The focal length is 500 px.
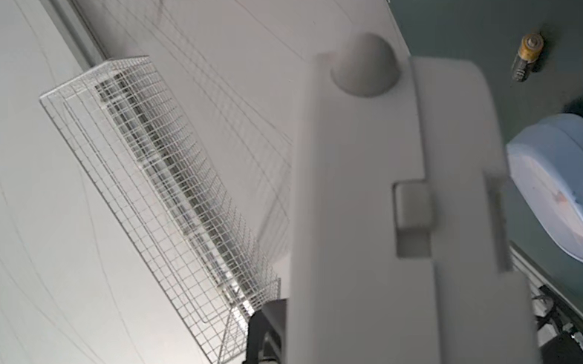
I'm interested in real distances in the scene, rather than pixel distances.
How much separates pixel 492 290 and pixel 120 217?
0.747 m

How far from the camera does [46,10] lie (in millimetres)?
696

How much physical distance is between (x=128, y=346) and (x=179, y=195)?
0.242m

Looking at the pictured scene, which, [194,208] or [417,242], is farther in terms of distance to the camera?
[194,208]

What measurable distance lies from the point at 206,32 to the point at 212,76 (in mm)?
56

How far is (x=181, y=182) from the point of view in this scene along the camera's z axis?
0.754 meters

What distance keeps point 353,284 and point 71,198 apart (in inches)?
29.87

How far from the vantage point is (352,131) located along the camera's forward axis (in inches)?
3.33

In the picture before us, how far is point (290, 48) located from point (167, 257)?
0.333 metres

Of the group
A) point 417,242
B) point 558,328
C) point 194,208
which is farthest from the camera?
point 194,208

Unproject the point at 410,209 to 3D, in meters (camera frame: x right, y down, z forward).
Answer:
(0.019, 0.004, 0.079)

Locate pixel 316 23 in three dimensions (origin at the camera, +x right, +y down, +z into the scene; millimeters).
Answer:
(39, -211, 698)

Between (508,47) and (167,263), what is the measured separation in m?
0.593

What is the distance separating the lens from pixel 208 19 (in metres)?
0.704

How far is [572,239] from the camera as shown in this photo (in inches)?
12.29

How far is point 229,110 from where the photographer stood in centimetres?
73.4

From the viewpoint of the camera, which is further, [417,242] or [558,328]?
[558,328]

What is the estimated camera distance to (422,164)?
0.082m

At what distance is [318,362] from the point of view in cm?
7.3

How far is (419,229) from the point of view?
7.8cm

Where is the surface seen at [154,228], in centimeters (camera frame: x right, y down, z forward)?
(-18.2, 5.7, 77.4)

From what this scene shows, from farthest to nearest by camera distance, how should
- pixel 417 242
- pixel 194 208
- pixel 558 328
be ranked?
1. pixel 194 208
2. pixel 558 328
3. pixel 417 242

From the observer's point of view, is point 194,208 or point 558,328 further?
point 194,208
